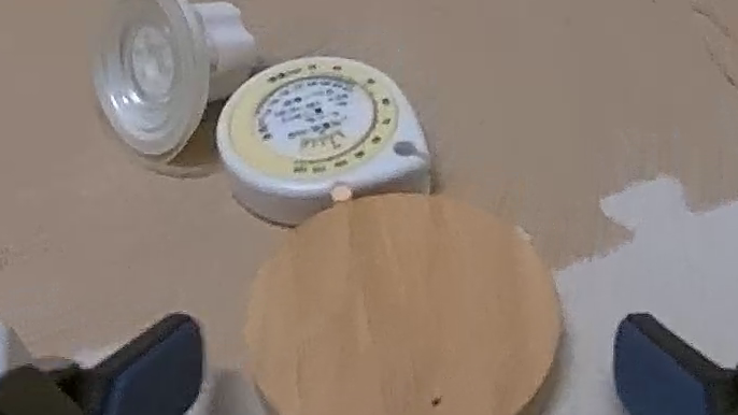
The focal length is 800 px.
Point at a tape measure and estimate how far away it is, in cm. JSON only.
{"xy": [317, 125], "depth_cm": 21.0}
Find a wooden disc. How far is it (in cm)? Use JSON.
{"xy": [400, 319], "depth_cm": 16.4}
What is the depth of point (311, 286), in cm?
17.1
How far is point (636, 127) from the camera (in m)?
0.229
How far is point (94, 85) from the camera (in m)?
0.233
